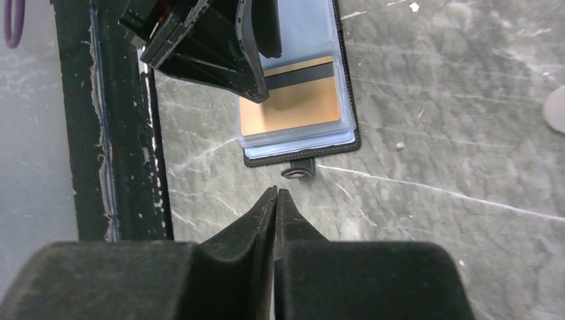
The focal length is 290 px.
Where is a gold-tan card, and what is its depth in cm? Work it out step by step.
Location: (300, 105)
Opposite edges: (239, 104), (336, 88)
Size in the image = sqrt((336 - 239)**2 + (104 - 88)**2) = 98 px
Actual size ~ 8.4 cm
Distance from the camera = focal length * actual size / size in the image = 290 * 8.4 / 98 = 24.9 cm
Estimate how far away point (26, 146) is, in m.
0.349
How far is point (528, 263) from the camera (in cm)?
20.3
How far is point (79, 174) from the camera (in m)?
0.320
